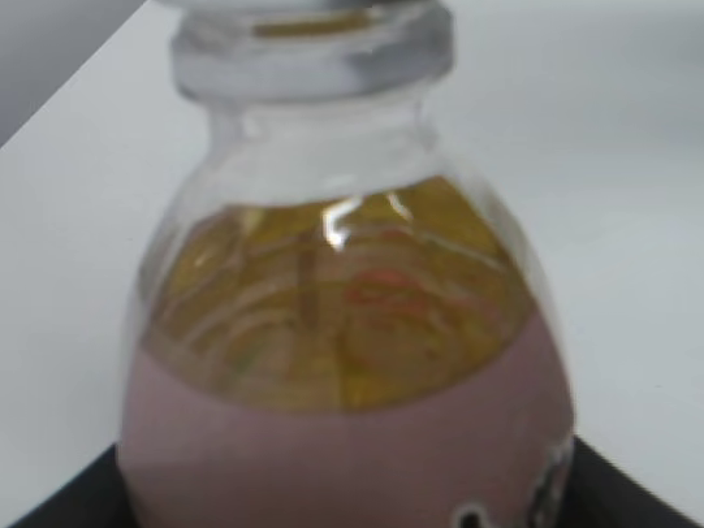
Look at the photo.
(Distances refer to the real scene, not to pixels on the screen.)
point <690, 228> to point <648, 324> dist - 0.05 metres.
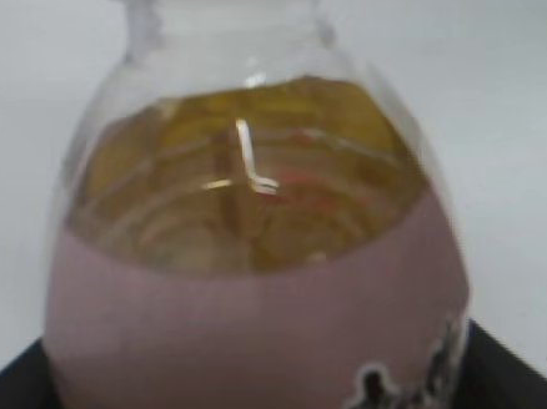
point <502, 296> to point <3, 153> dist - 0.27 metres.
